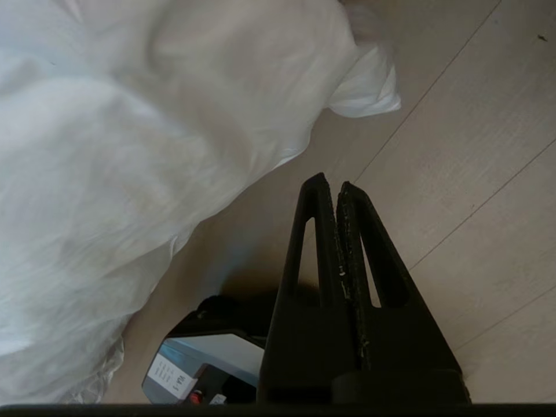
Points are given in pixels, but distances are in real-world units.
Input: Find the distance between the point at [45, 388] and the point at [336, 171]. Answer in a sentence.
Output: Going straight from the point at [45, 388] to the point at [336, 171] covers 59.4cm.
Input: Depth estimate for the point at [510, 25], please. Answer in a sentence.
Output: The camera depth at the point at [510, 25] is 53.3cm.
Input: Along the viewing direction, how far away is the point at [336, 171]? Answer in a sentence.
Output: In camera coordinates, the point at [336, 171] has a depth of 74.8cm.
Input: Can you tell how far the point at [488, 241] is from the camera? Answer in a sentence.
Output: The estimated depth of the point at [488, 241] from the camera is 69.1cm.
